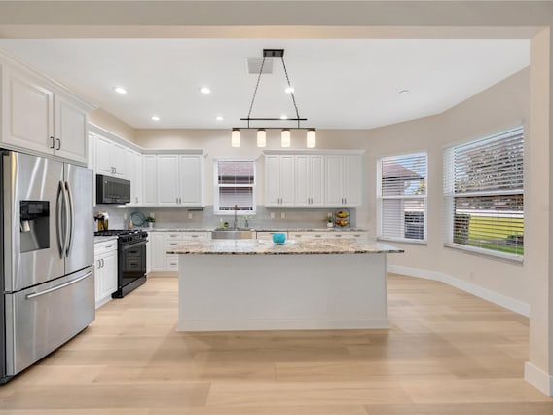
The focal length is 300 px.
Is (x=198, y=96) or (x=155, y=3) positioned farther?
(x=198, y=96)

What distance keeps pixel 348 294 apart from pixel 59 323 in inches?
109

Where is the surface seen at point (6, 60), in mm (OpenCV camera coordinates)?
(-1966, -1065, 2081)

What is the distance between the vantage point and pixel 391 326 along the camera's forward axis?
3265 mm

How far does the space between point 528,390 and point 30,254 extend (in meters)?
3.83

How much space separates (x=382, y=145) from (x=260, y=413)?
208 inches

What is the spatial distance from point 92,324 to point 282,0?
3.66 m

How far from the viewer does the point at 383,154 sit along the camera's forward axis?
19.6 ft

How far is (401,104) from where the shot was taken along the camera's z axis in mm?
4755

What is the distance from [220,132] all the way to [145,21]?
4.07 meters

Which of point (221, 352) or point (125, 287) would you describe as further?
point (125, 287)

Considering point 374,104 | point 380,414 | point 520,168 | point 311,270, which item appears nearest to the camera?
point 380,414

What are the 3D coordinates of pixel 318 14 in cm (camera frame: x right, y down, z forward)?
(29, -134, 208)

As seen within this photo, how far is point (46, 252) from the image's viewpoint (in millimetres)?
2389

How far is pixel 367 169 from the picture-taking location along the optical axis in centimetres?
618

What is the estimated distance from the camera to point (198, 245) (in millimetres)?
3298

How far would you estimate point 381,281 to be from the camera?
3234mm

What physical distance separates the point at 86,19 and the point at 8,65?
0.71m

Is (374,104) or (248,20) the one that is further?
(374,104)

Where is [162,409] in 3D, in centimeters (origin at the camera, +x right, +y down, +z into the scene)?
(-75, 132, 191)

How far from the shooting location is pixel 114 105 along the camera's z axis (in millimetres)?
4568

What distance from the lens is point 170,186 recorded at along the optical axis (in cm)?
573

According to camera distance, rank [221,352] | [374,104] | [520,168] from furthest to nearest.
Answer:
[374,104]
[520,168]
[221,352]
